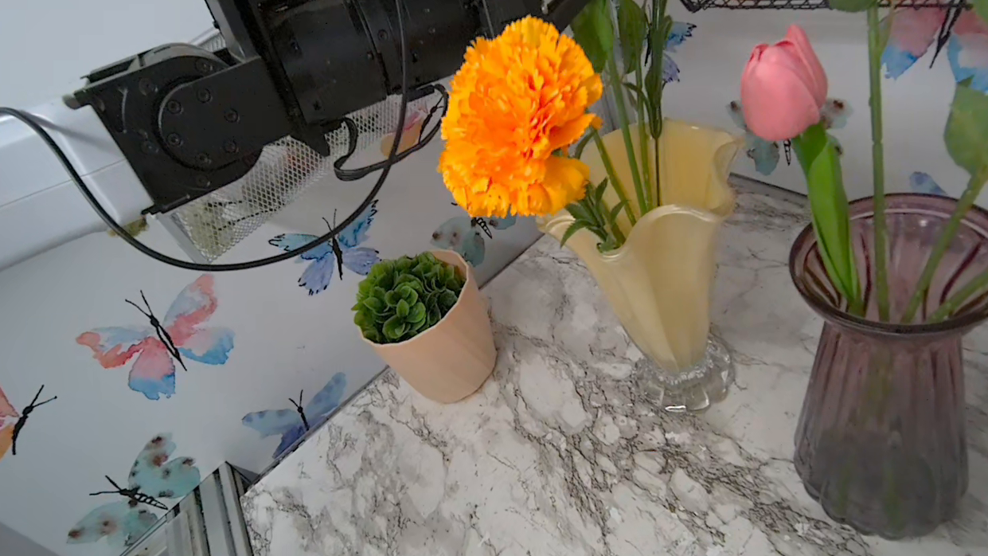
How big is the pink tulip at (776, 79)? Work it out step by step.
Real span ~ 4.1 cm
Edges: (759, 46), (802, 131)
Span in pixels = sqrt((802 - 759)**2 + (131 - 46)**2) = 95 px
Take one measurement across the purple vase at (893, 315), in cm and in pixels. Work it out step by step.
Real span ~ 21.9 cm
Edges: (836, 519), (927, 195)
Span in pixels = sqrt((927 - 836)**2 + (519 - 195)**2) = 337 px
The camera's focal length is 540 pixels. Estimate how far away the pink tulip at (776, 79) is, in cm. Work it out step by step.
Distance from the camera = focal length * real span / span in pixels = 540 * 4.1 / 95 = 23.3 cm
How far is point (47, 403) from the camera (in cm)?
57.1
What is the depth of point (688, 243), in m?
0.361
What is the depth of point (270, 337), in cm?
68.4
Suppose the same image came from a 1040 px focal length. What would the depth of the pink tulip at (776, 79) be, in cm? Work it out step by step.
Distance from the camera = focal length * real span / span in pixels = 1040 * 4.1 / 95 = 44.9 cm
